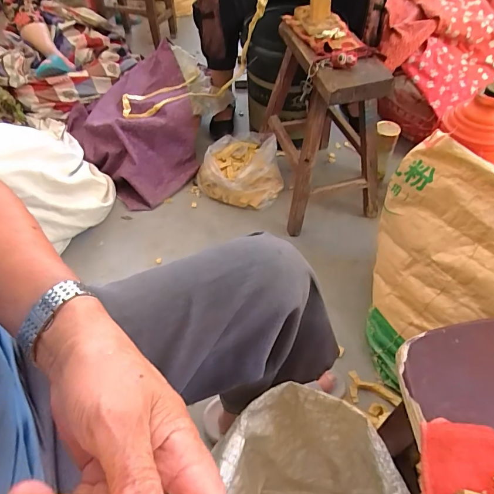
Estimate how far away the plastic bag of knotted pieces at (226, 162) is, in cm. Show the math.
Opposite edges: (196, 179), (283, 180)
Real size ≈ 26.0 cm
Size in pixels = √((283 - 196)² + (180 - 179)²) = 87 px
Focal length ≈ 390 px
Distance from the camera = focal length × real size / size in pixels = 390 × 26.0 / 87 = 116.6 cm
